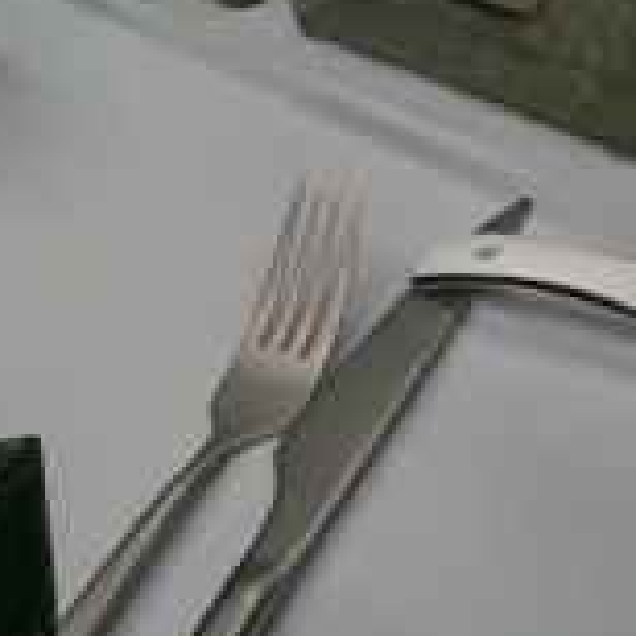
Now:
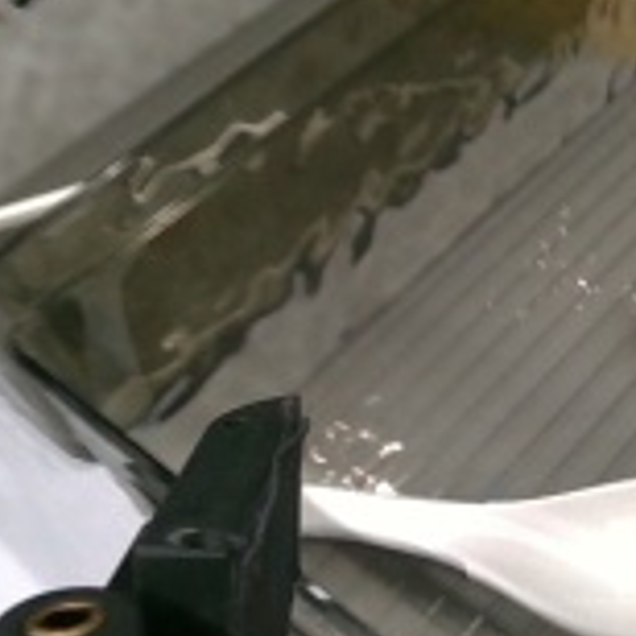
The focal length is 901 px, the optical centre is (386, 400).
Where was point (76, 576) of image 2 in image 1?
[235, 57]
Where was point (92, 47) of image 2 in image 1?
out of view
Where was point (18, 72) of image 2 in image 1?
out of view
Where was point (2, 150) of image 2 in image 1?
out of view
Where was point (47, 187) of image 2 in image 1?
out of view
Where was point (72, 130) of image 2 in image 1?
out of view
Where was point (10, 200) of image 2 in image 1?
out of view
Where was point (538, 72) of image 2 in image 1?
out of view
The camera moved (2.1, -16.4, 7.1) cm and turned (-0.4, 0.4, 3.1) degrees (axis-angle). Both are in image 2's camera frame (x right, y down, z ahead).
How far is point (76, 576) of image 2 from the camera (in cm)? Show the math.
Same point in image 1: (235, 57)
Lens distortion: small
With the camera's turn undone = (235, 57) rotated by (0.4, -0.4, -3.1) degrees = (210, 58)
Shift in y = 58 - 576 = -518 px
Pixels from centre = 58 - 400 = -342 px
Depth = (focal length × move down - pixels from centre × move ahead) / shift = (901 × (-16.4) - (-342) × 7.1) / (-518) = (-14776.4 - (-2428.2)) / (-518) = -12348.2 / (-518) = 23.8 cm
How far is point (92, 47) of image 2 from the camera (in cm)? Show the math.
Same point in image 1: out of view, so can't triangulate
Depth by eye ≈ 36.5 cm
